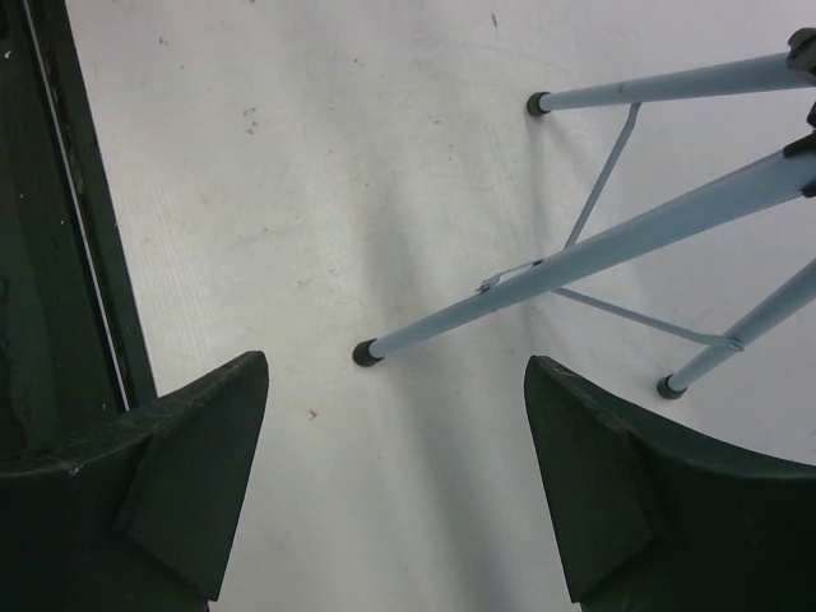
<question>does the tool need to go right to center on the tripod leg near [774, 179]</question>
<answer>yes</answer>
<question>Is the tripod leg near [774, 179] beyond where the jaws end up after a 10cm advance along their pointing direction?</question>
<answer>no</answer>
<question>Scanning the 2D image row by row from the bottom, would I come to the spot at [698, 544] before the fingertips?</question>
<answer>yes</answer>
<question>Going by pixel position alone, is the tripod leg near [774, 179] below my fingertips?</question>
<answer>no</answer>
